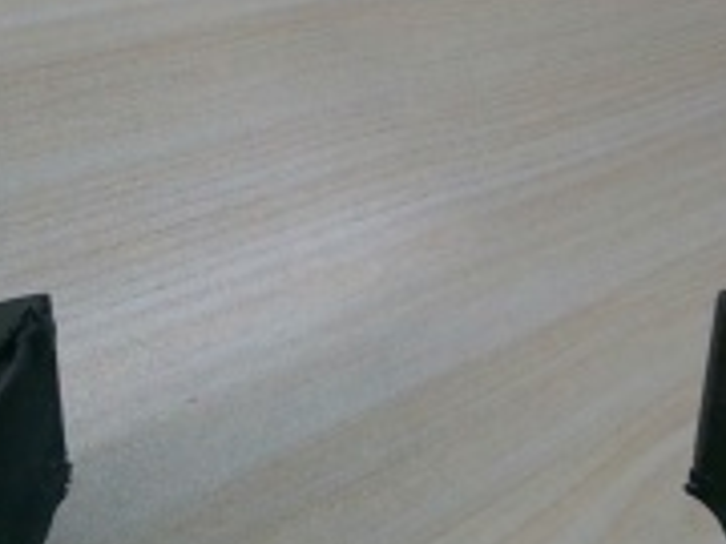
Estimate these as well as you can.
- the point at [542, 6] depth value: 217 millimeters
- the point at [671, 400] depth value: 174 millimeters
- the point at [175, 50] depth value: 164 millimeters
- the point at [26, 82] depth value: 147 millimeters
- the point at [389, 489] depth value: 140 millimeters
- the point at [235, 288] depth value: 145 millimeters
